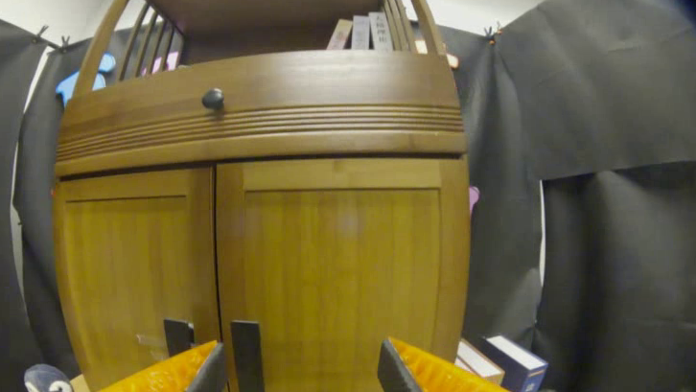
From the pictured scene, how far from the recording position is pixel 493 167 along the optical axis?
3.308 ft

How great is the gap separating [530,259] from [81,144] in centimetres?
127.8

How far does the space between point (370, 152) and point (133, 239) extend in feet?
0.959

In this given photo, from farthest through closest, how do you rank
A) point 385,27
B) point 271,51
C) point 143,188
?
1. point 271,51
2. point 385,27
3. point 143,188

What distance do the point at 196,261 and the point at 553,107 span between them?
109.7cm

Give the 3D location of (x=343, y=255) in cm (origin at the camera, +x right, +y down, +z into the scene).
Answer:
(-0.4, 6.8, 30.7)

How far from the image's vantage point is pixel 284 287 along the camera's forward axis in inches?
11.86

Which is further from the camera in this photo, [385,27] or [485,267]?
[485,267]

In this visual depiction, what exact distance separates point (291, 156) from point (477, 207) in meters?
0.839

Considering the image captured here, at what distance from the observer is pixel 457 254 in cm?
31.0

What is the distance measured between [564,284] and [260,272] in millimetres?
996

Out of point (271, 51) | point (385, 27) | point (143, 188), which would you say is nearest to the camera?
point (143, 188)

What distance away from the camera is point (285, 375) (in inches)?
11.53

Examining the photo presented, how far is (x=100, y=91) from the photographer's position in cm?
30.7

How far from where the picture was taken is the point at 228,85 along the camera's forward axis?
12.66 inches

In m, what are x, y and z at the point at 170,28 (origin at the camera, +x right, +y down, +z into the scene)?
(-0.450, -0.539, 0.617)

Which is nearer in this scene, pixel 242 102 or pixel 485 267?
pixel 242 102

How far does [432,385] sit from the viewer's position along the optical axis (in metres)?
0.096

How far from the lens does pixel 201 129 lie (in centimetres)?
30.9

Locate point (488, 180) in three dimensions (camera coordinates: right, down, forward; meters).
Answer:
(0.492, -0.069, 1.000)

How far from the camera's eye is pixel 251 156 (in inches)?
12.51

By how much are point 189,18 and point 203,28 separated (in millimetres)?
66
